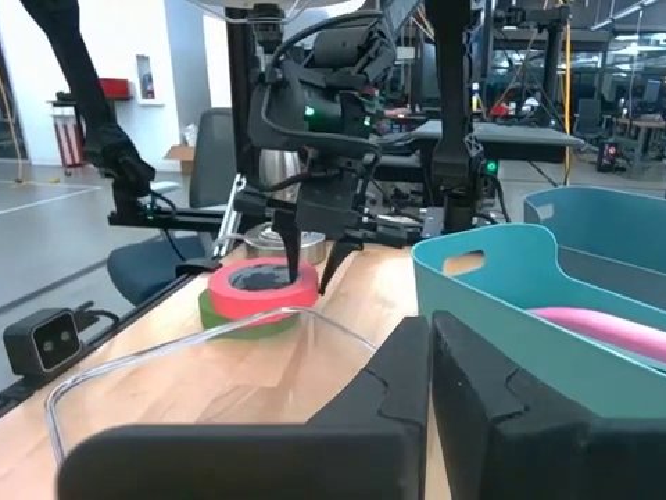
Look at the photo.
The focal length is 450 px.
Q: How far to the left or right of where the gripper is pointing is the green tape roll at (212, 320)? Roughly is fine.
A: 8in to the left
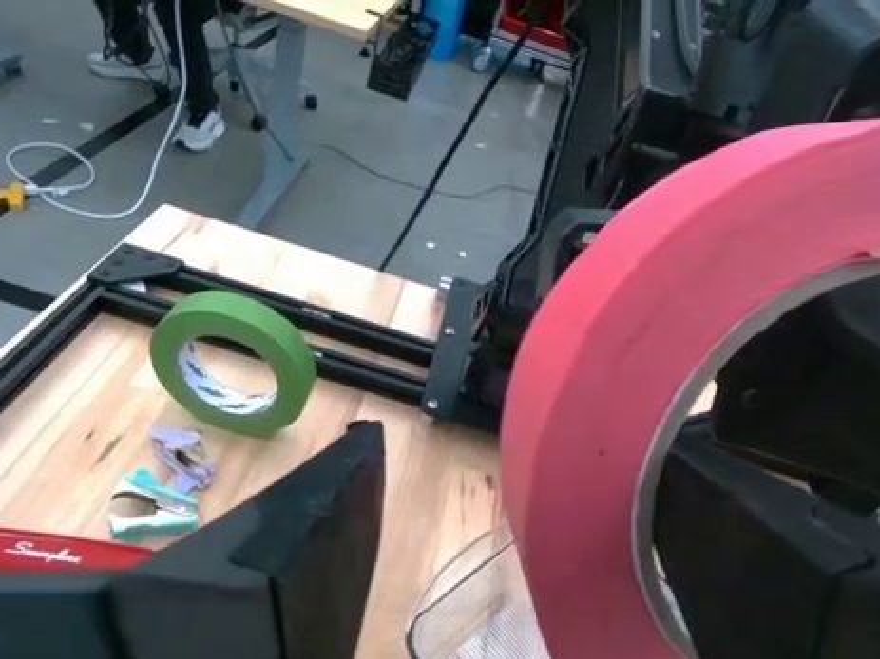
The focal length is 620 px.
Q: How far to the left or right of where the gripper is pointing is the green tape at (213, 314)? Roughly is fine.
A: 7in to the left
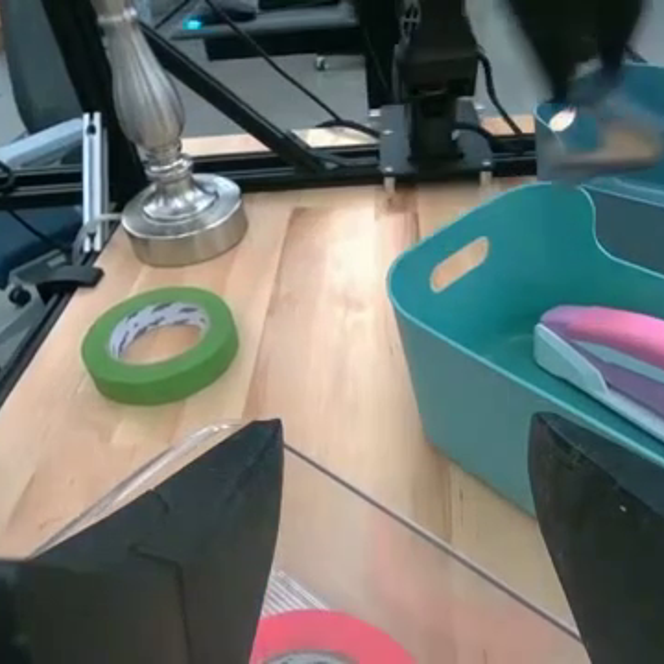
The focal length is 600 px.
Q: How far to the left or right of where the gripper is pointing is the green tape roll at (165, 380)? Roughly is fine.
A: 6in to the left
